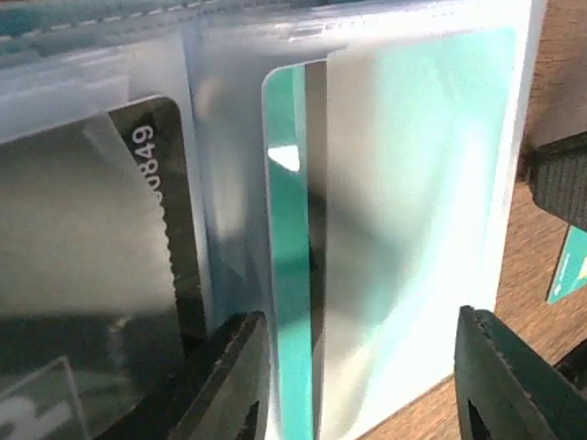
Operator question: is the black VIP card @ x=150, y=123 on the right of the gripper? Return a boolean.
False
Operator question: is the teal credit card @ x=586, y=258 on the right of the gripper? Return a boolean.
True
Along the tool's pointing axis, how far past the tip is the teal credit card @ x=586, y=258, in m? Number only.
0.108
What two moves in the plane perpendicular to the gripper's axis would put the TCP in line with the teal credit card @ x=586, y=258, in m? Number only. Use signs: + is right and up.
(0.093, -0.062)
